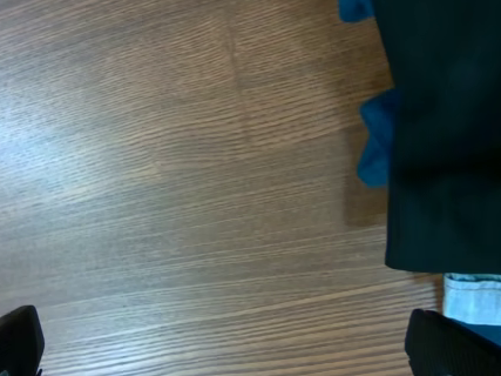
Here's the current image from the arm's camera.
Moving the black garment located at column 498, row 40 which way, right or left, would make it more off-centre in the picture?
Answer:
Right.
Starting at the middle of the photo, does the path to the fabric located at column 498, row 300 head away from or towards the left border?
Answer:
Away from.
